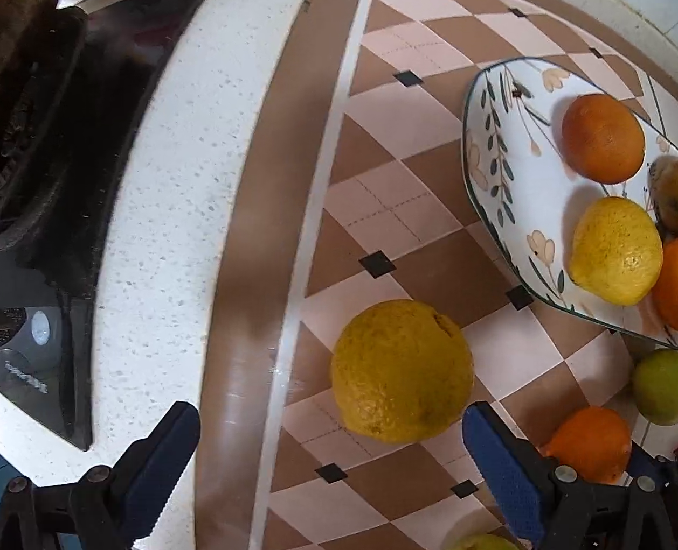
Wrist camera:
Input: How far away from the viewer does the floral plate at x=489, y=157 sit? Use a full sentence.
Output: The estimated depth of the floral plate at x=489, y=157 from the camera is 6.1 inches.
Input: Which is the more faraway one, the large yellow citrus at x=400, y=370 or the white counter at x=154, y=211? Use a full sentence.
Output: Of the large yellow citrus at x=400, y=370 and the white counter at x=154, y=211, the one farther from the camera is the white counter.
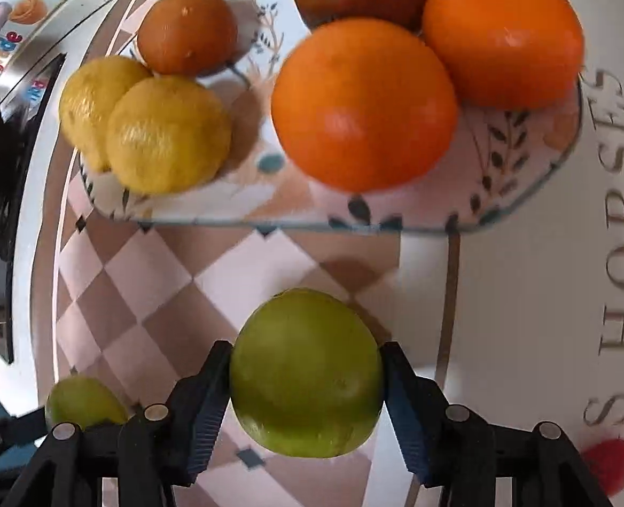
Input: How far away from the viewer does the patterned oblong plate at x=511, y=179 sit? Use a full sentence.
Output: The estimated depth of the patterned oblong plate at x=511, y=179 from the camera is 3.8 inches.
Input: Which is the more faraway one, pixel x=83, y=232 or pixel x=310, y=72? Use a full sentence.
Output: Of pixel x=83, y=232 and pixel x=310, y=72, the one farther from the camera is pixel x=83, y=232.
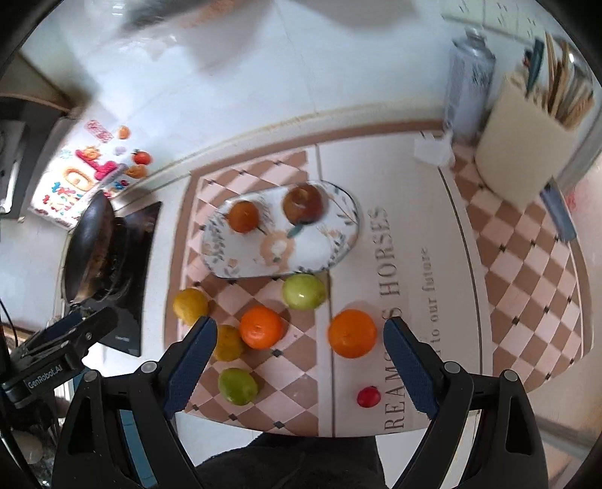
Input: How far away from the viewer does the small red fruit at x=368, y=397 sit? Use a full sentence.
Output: The estimated depth of the small red fruit at x=368, y=397 from the camera is 9.8 inches.
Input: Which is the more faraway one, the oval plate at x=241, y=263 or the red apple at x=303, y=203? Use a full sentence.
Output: Of the oval plate at x=241, y=263 and the red apple at x=303, y=203, the one farther from the camera is the oval plate.
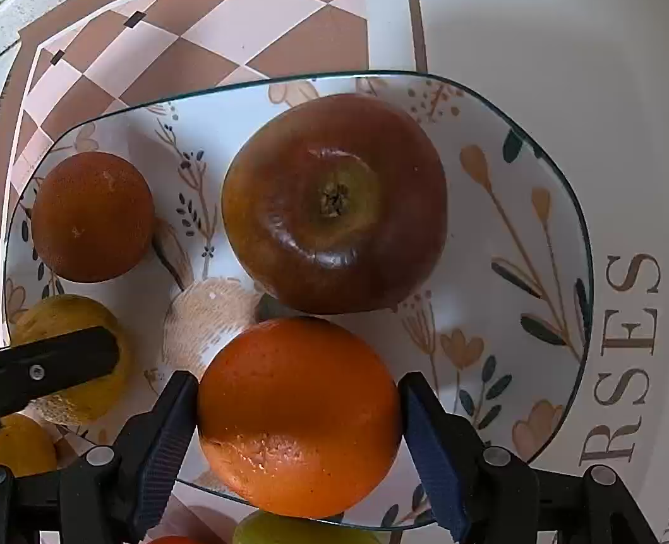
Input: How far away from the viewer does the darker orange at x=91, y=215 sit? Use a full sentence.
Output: The estimated depth of the darker orange at x=91, y=215 from the camera is 4.7 inches.
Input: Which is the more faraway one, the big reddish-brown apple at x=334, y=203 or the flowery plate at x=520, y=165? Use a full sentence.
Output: Of the big reddish-brown apple at x=334, y=203 and the flowery plate at x=520, y=165, the one farther from the camera is the flowery plate.
